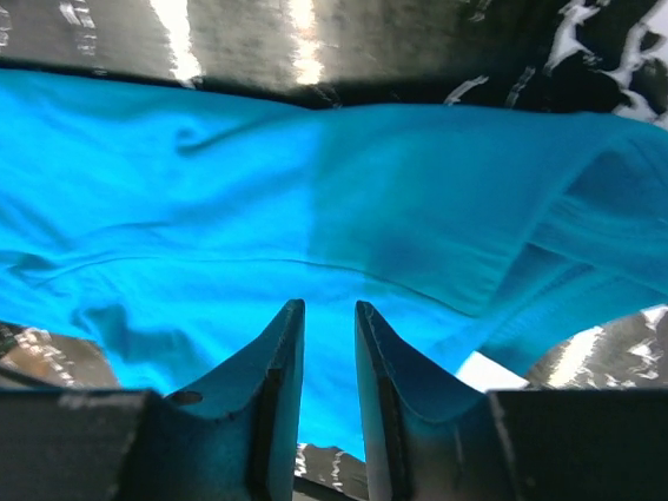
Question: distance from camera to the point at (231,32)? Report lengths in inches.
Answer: 5.0 inches

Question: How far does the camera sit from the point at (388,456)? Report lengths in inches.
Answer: 3.3 inches

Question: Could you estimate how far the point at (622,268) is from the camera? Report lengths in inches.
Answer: 5.0 inches

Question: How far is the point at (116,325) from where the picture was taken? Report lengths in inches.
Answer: 9.3 inches

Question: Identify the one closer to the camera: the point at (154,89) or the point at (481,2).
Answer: the point at (481,2)

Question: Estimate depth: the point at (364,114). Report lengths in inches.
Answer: 5.0 inches

